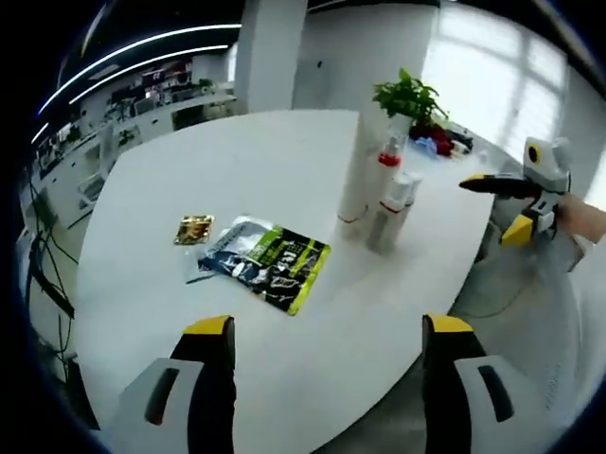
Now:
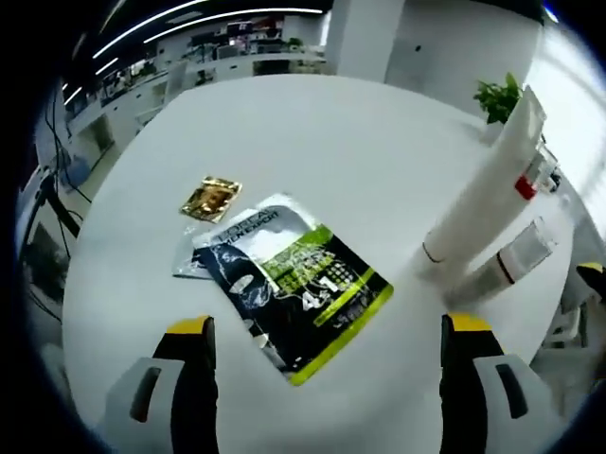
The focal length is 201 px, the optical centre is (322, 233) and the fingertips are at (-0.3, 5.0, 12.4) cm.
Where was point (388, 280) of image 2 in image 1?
[325, 242]
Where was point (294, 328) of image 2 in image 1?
[278, 282]
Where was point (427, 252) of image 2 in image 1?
[341, 218]
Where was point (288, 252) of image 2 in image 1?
[260, 244]
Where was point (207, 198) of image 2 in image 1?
[192, 230]
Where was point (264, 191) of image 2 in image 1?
[229, 216]
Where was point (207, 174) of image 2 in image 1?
[184, 216]
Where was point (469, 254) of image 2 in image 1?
[370, 210]
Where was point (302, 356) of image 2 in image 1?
[289, 296]
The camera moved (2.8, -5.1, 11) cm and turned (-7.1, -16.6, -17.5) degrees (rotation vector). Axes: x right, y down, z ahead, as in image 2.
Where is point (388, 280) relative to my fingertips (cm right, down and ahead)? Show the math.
Match in image 1: (325, 242)
Lens distortion: small
With the camera's turn undone = (325, 242) rotated by (7.1, 16.6, 17.5) degrees = (385, 227)
Shift in y = 227 - 280 = -53 px
Pixels from centre = 227 - 233 = -6 px
Depth = (focal length * move down - pixels from centre * move ahead) / shift = (201 * (-5.1) - (-6) * 11) / (-53) = (-1025.1 - (-66)) / (-53) = -959.1 / (-53) = 18.1 cm
Right of the camera ~ 6.3 cm
Down from the camera ~ 4.5 cm
Offset = (right, down, depth) - fingertips = (6.3, 4.5, 18.1) - (-0.3, 5.0, 12.4) = (6.6, -0.5, 5.7) cm
Is that point where the fingertips would close? no
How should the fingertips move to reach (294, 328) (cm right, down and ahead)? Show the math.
Match in image 1: (278, 282)
Lens distortion: too large to triangulate
Depth ~ 14.1 cm
Right of the camera ~ -2.2 cm
Down from the camera ~ 7.3 cm
Offset = (right, down, depth) - fingertips = (-2.2, 7.3, 14.1) - (-0.3, 5.0, 12.4) = (-1.9, 2.3, 1.7) cm
Is that point where the fingertips would close? no
